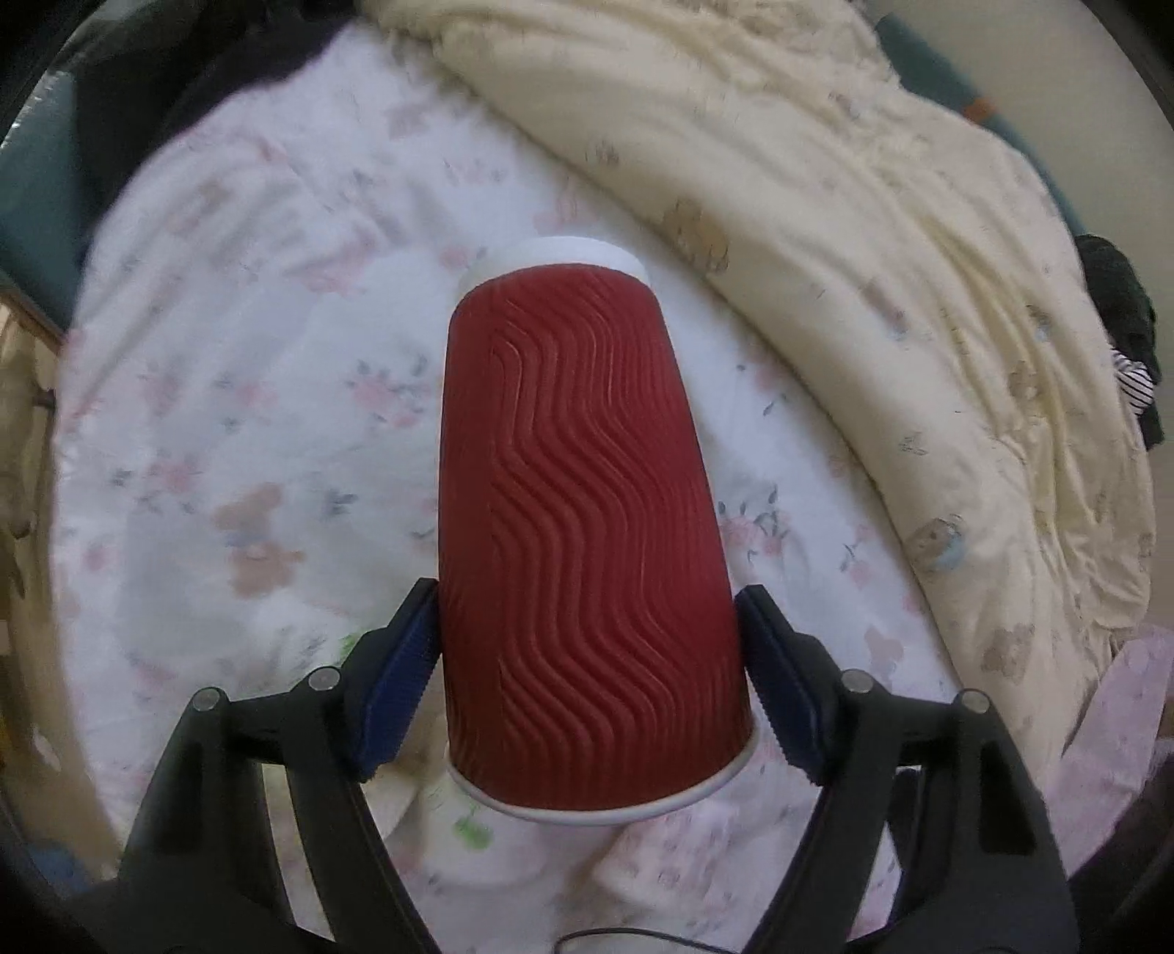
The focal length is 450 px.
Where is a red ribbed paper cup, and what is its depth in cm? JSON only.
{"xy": [596, 684], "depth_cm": 7.7}
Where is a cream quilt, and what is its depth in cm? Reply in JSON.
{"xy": [902, 256], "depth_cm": 29.0}
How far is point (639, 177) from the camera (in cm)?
27.1
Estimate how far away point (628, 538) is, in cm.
8.8
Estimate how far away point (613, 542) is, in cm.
8.7
